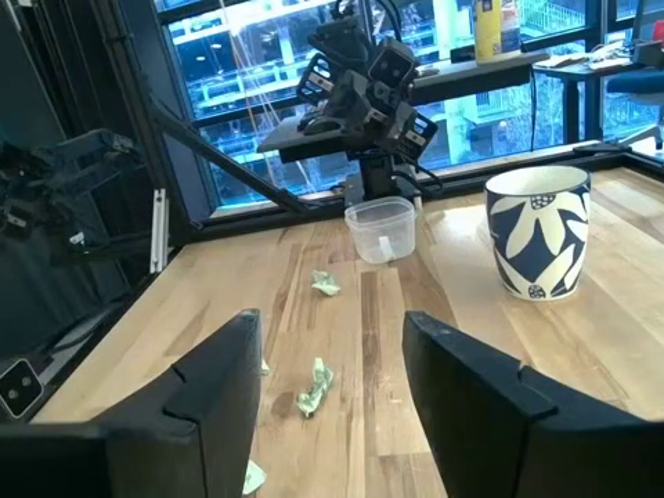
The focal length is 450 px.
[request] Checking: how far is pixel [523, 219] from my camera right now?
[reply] Relative to the camera, pixel [523, 219] sits at a depth of 39.8 centimetres.
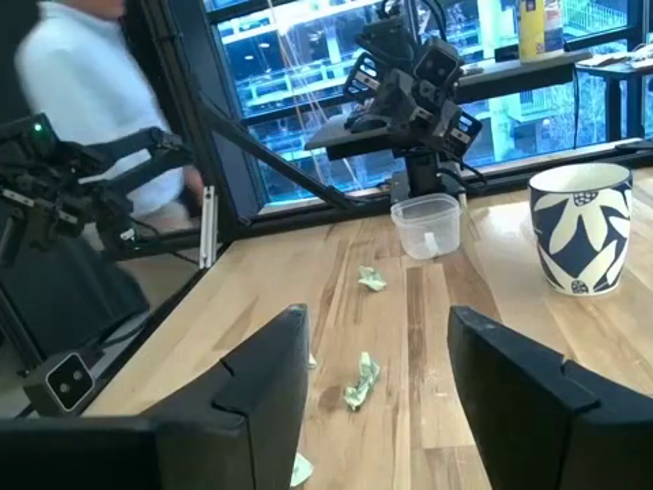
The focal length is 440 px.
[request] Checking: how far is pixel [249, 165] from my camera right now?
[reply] Relative to the camera, pixel [249, 165] sits at a depth of 77.8 centimetres.
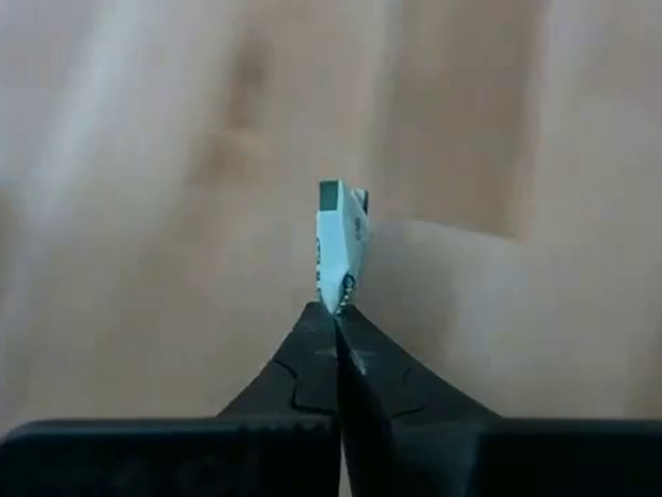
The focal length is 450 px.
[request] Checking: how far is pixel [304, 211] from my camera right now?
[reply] Relative to the camera, pixel [304, 211] sits at a depth of 12.1 centimetres.
